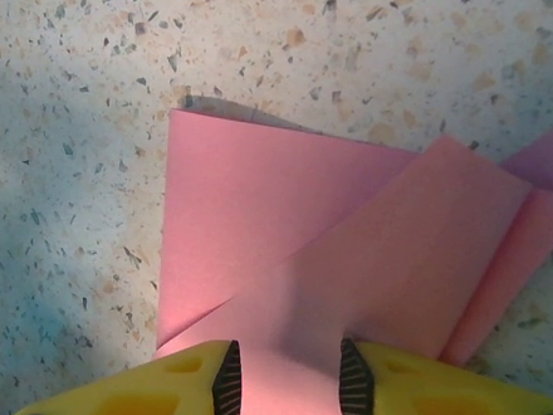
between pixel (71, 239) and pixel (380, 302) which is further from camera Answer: Pixel (71, 239).
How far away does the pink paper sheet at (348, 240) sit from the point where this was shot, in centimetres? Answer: 8.9 centimeters.
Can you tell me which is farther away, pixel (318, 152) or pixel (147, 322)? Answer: Pixel (147, 322).
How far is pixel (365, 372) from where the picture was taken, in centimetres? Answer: 7.6 centimeters.
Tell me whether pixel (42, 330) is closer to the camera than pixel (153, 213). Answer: No.
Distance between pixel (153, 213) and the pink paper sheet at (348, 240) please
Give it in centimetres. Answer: 5.1 centimeters.
